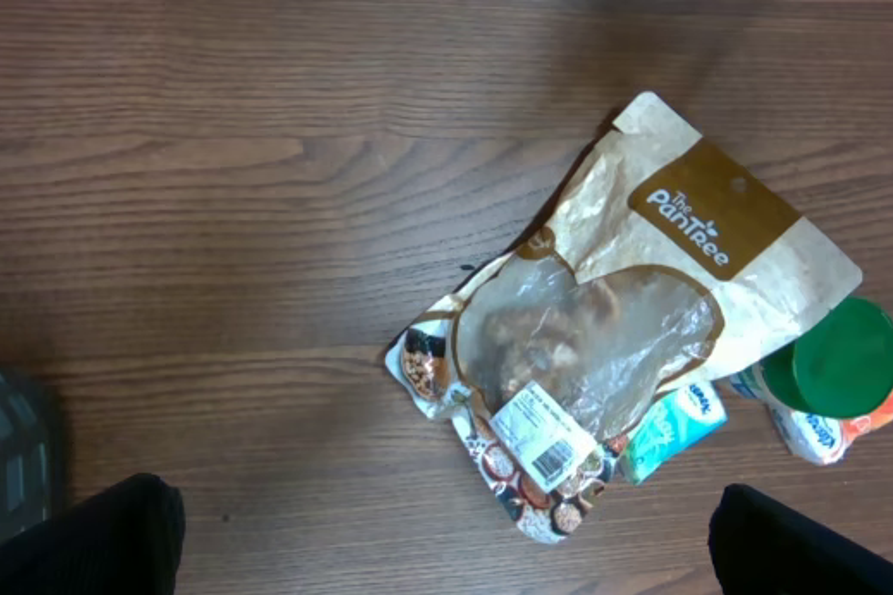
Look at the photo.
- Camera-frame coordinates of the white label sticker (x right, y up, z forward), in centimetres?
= [5.5, -6.9, 29.1]
